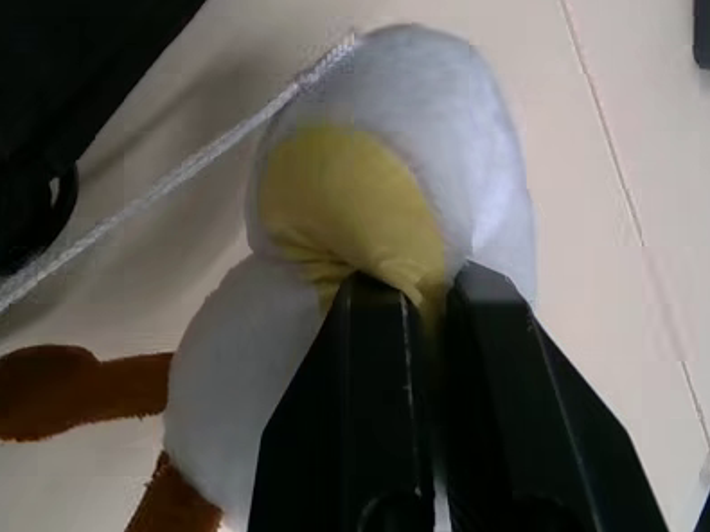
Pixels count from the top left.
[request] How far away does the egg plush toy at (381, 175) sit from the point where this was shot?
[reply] 8.8 cm
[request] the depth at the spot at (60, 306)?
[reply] 12.9 cm
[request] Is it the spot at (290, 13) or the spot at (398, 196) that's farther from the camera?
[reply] the spot at (290, 13)
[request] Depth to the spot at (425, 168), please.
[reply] 9.0 cm
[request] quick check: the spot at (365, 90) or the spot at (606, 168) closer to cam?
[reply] the spot at (365, 90)
